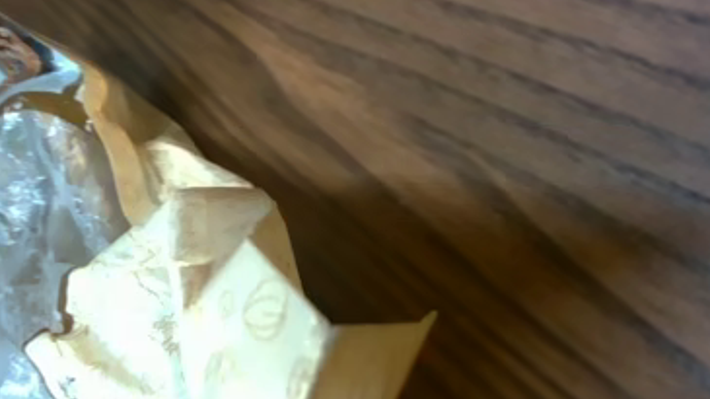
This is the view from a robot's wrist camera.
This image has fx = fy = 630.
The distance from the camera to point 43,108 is 13.7 cm.
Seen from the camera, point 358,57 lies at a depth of 13.0 cm.
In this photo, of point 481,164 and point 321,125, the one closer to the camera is point 481,164.
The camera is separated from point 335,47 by 13.4 cm.
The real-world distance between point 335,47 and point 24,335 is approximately 10.0 cm.
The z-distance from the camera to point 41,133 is 13.6 cm.
